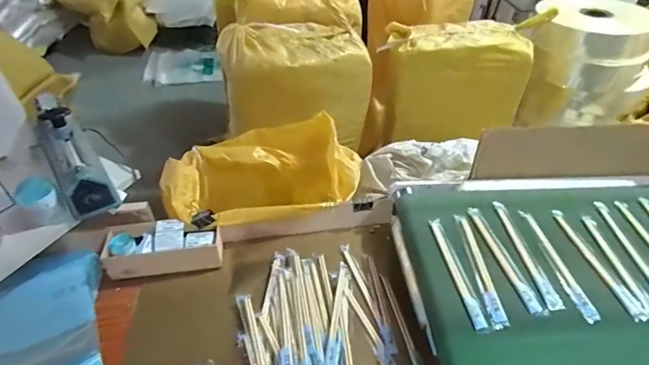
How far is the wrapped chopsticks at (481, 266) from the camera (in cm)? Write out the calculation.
Opposite edges: (457, 215), (502, 329)
True span ≈ 20.0 cm
Apparent span = √((502 - 457)² + (329 - 215)²) = 123 px
Focal length ≈ 390 px
Depth = focal length · true span / apparent span = 390 · 20.0 / 123 = 63.4 cm
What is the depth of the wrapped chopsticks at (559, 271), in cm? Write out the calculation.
Opposite edges: (518, 211), (596, 322)
True span ≈ 22.5 cm
Apparent span = √((596 - 518)² + (322 - 211)²) = 136 px
Depth = focal length · true span / apparent span = 390 · 22.5 / 136 = 64.5 cm
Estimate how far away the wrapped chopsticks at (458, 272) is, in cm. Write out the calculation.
Opposite edges: (433, 220), (484, 332)
True span ≈ 19.8 cm
Apparent span = √((484 - 433)² + (332 - 220)²) = 123 px
Depth = focal length · true span / apparent span = 390 · 19.8 / 123 = 62.8 cm
